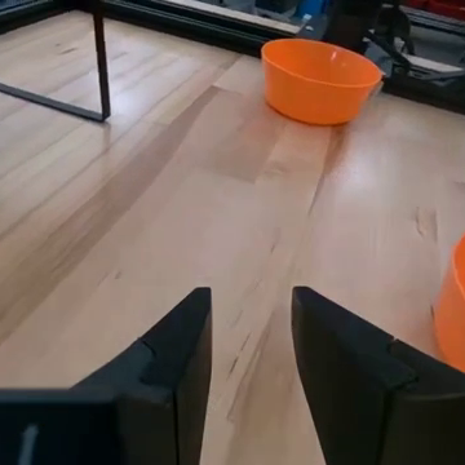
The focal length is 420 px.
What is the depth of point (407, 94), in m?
0.49
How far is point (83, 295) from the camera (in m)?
0.22
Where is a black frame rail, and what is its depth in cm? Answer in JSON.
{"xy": [74, 110], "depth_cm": 36.3}
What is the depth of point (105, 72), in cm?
32.9
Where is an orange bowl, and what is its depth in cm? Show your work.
Location: (318, 97)
Opposite edges: (264, 68), (367, 97)
Apparent size = sqrt((367 - 264)^2 + (97 - 68)^2) = 107 px
True size ≈ 10.1 cm
Distance from the camera = focal length * true size / apparent size = 420 * 10.1 / 107 = 39.6 cm
